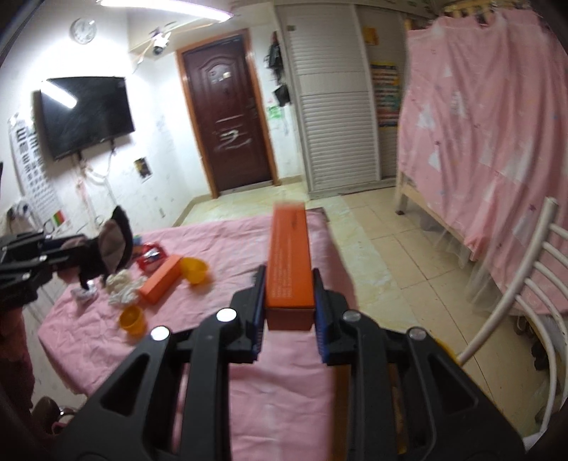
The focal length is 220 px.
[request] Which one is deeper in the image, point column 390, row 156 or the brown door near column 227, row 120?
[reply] The brown door near column 227, row 120 is farther.
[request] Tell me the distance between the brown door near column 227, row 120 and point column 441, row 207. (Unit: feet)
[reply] 7.9 ft
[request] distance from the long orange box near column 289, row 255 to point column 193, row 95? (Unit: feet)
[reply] About 9.3 ft apart.
